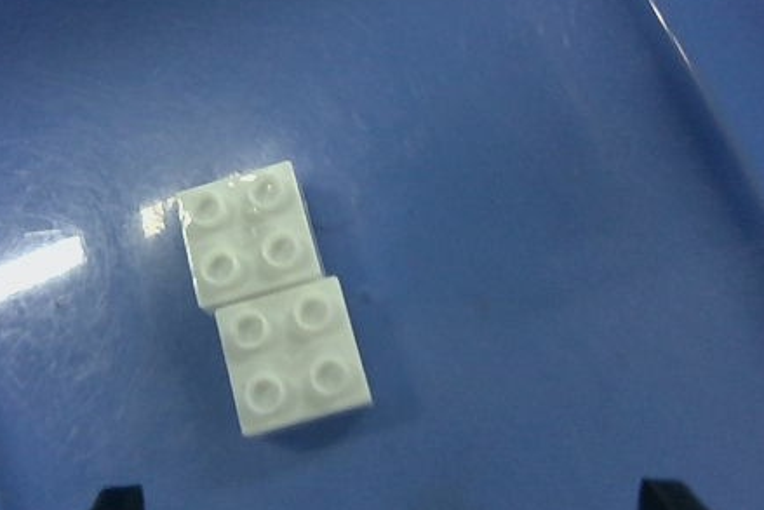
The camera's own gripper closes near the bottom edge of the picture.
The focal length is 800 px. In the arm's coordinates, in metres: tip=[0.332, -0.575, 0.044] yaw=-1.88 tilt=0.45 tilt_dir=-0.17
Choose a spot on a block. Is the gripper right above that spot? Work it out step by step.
Block: at (291, 350)
Where the gripper would land: (389, 507)
Error right in the picture ≈ -0.022 m
Error up in the picture ≈ 0.036 m
Picture right, in the arm's axes = (cos(yaw), sin(yaw)) = (cos(-1.88), sin(-1.88)) = (-0.304, -0.953)
Picture up, in the arm's axes = (-sin(yaw), cos(yaw)) = (0.953, -0.304)
Move = error right × picture right + error up × picture up = -0.022 × (-0.304, -0.953) + 0.036 × (0.953, -0.304) = (0.041, 0.010) m
Goal = tip + move = (0.332, -0.575) + (0.041, 0.010) = (0.373, -0.565) m
Length of the move = √(0.041² + 0.010²) = 0.042 m
Lined up (within 0.02 m)? 0.042 ≥ 0.02, so no
